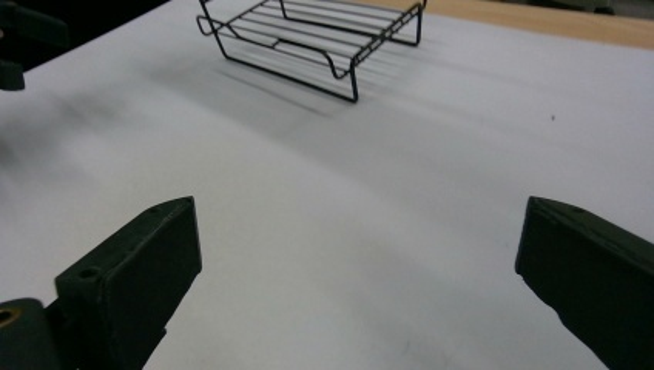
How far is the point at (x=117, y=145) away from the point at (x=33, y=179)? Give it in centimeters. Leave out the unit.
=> 8.0
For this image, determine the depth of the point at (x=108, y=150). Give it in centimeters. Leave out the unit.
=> 31.7
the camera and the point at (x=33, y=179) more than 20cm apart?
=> yes
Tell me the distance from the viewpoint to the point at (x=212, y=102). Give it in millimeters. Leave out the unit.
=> 341
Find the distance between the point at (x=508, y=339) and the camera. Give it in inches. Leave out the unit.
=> 6.3
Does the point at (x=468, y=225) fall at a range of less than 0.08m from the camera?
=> no
